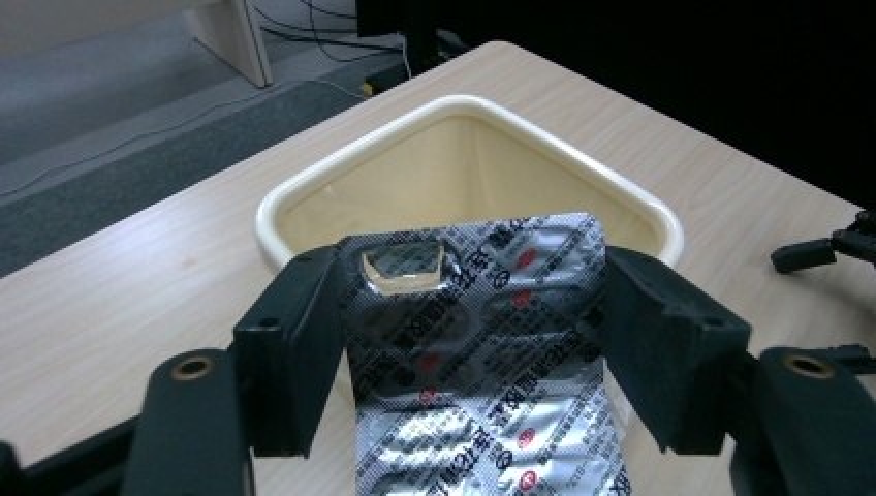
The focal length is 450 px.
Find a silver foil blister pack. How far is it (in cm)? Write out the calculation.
Pixel: (470, 298)
Opposite edges: (352, 378), (597, 353)
Apparent span = sqrt((597 - 352)^2 + (378 - 353)^2) = 246 px
Actual span ≈ 5.4 cm
Depth = focal length * actual span / apparent span = 450 * 5.4 / 246 = 9.9 cm
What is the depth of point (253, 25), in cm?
152.7
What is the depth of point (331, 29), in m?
1.941
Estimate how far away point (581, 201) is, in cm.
24.9
